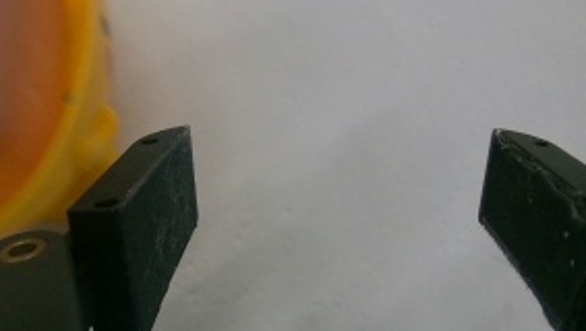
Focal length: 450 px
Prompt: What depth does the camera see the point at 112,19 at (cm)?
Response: 18.3

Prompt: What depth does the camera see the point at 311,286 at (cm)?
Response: 14.5

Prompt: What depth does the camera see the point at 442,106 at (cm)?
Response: 17.8

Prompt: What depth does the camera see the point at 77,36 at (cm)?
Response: 11.6

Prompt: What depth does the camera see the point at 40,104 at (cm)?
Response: 10.4

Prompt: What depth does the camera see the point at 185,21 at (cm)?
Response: 18.5

